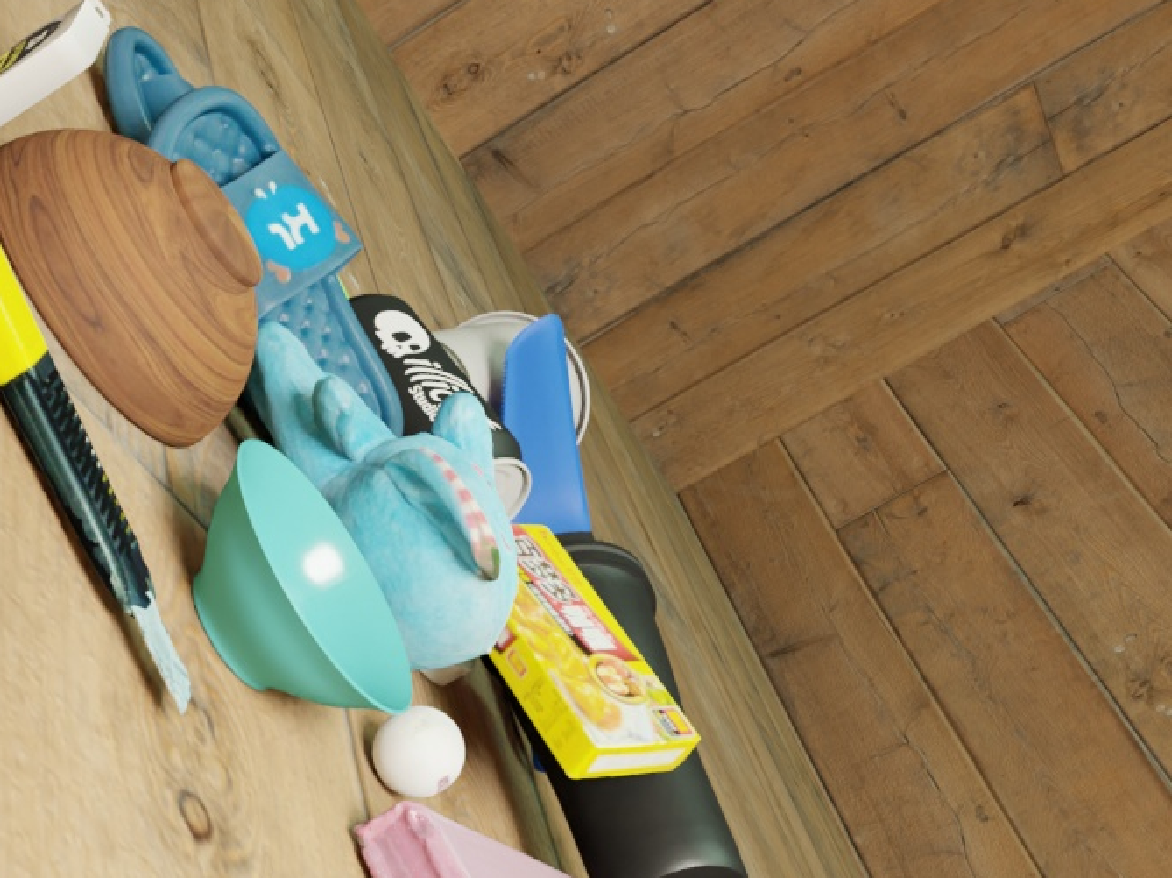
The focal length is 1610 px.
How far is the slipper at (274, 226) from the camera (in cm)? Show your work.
Edge pixels: (190, 92), (401, 433)
Real size parallel to the image plane ≈ 20.2 cm
Size in the image = √((401 - 190)² + (433 - 92)²) = 401 px
Depth = focal length × real size / size in the image = 1610 × 20.2 / 401 = 81.1 cm
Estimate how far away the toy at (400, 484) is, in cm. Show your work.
Edge pixels: (273, 322), (481, 657)
Real size parallel to the image plane ≈ 18.3 cm
Size in the image = √((481 - 273)² + (657 - 322)²) = 394 px
Depth = focal length × real size / size in the image = 1610 × 18.3 / 394 = 74.8 cm
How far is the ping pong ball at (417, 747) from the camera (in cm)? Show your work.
Edge pixels: (370, 752), (466, 752)
Real size parallel to the image plane ≈ 4.2 cm
Size in the image = 466 - 370 = 96 px
Depth = focal length × real size / size in the image = 1610 × 4.2 / 96 = 70.4 cm
